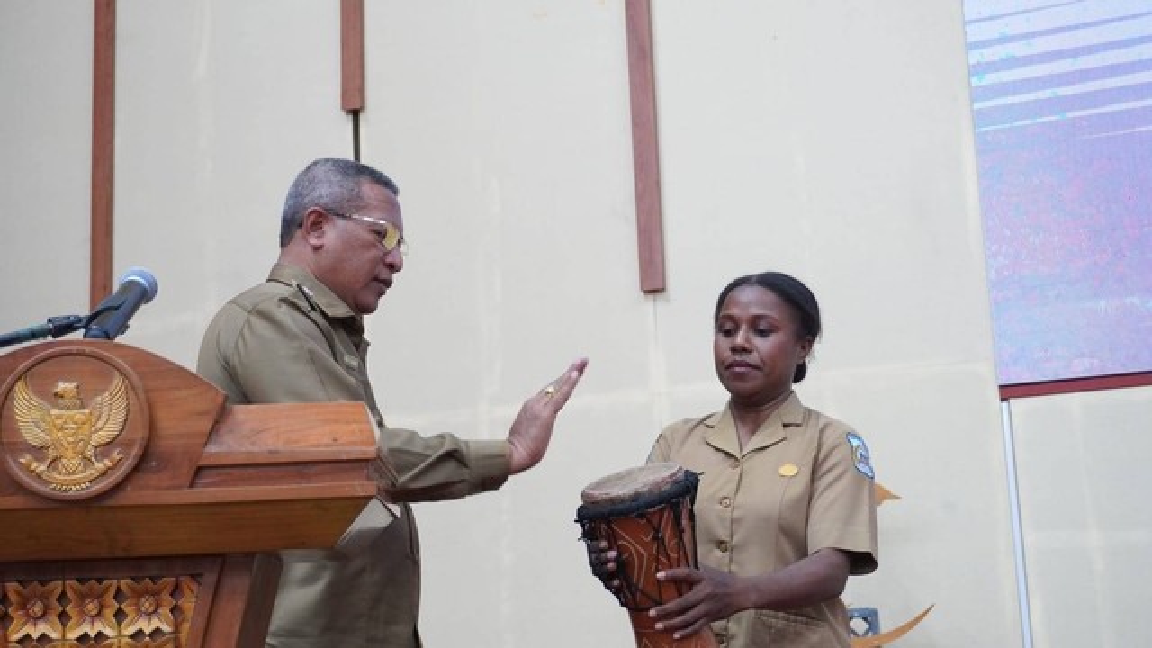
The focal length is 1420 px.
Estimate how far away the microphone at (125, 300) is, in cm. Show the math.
Edges: (150, 271), (93, 339)
Physical size parallel to the image plane ~ 12.7 cm
Size in the image = sqrt((150 - 93)**2 + (339 - 271)**2) = 89 px
Depth = focal length * physical size / size in the image = 1420 * 12.7 / 89 = 202.6 cm
